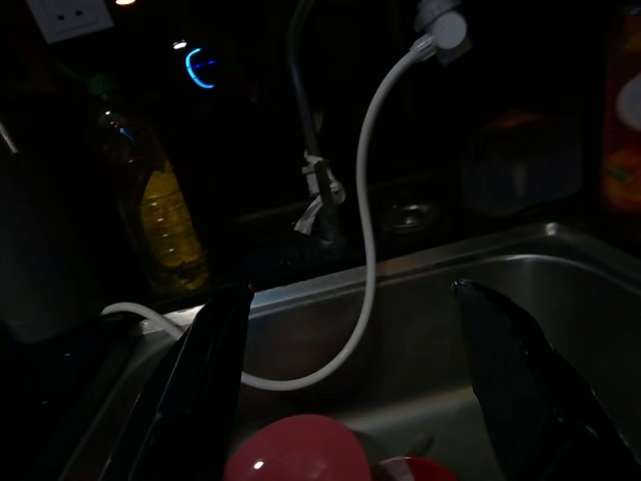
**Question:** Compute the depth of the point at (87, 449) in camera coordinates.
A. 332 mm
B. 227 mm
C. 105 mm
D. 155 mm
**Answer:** A

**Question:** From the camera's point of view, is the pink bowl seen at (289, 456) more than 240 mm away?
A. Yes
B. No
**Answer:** A

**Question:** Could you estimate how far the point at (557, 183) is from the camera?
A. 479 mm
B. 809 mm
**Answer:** A

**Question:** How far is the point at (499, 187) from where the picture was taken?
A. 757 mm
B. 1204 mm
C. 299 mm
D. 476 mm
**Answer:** D

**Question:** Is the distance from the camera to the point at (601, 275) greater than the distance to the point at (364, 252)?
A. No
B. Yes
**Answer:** A

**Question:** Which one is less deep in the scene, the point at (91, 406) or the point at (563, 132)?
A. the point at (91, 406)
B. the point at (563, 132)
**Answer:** A

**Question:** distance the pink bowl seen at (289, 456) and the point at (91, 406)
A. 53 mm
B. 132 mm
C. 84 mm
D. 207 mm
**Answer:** D

